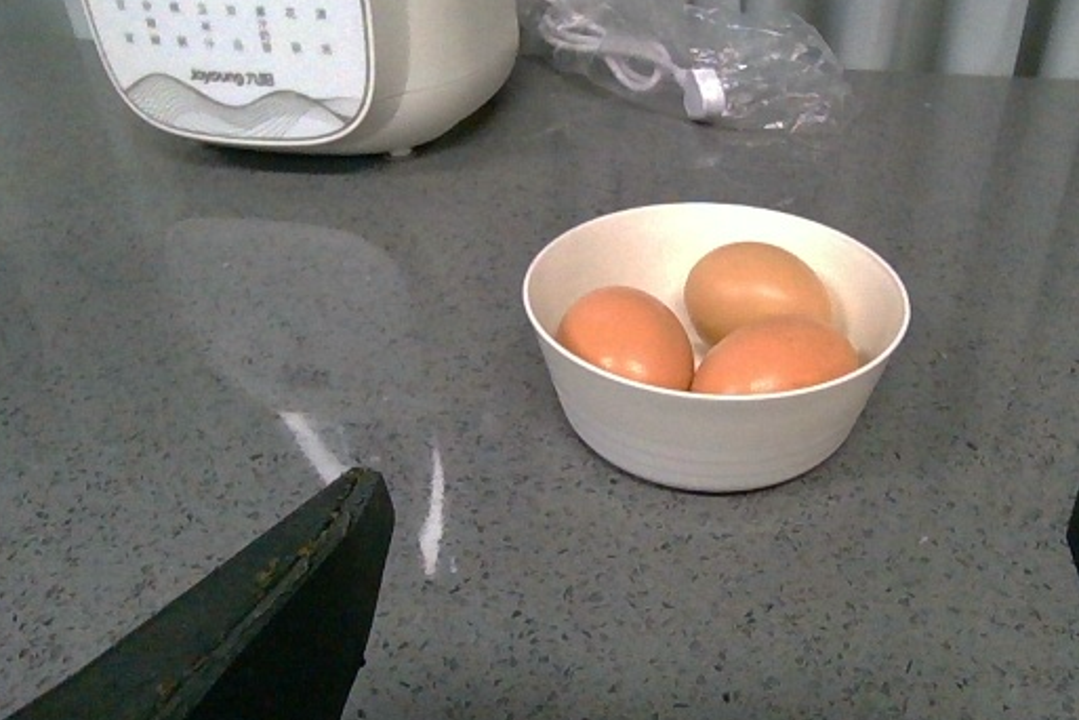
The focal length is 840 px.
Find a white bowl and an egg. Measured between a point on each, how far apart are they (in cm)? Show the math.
White bowl: at (676, 438), depth ≈ 22.8 cm
Egg: at (619, 329), depth ≈ 25.0 cm
Gap in the image plane ≈ 3.3 cm
Depth gap = 25.0 - 22.8 = 2.2 cm
Straight-line distance = √(gap in the image plane² + depth gap²) = √(3.3² + 2.2²) = 4.0 cm
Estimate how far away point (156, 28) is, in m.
0.404
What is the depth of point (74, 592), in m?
0.215
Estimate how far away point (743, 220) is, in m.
0.305
